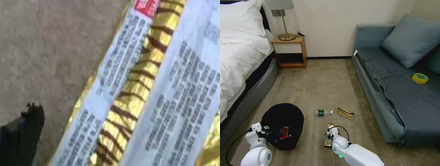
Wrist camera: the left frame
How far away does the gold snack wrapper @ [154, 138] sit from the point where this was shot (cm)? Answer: 11.8cm
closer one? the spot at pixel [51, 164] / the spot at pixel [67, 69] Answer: the spot at pixel [51, 164]
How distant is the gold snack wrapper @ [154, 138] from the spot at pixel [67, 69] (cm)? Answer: 5.3cm
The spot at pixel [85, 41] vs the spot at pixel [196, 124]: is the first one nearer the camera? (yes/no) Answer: no
